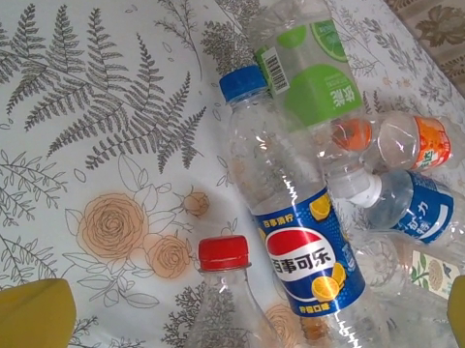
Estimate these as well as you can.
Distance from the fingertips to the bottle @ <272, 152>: 15.6 cm.
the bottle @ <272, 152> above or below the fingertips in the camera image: Above.
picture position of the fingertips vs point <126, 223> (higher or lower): Lower.
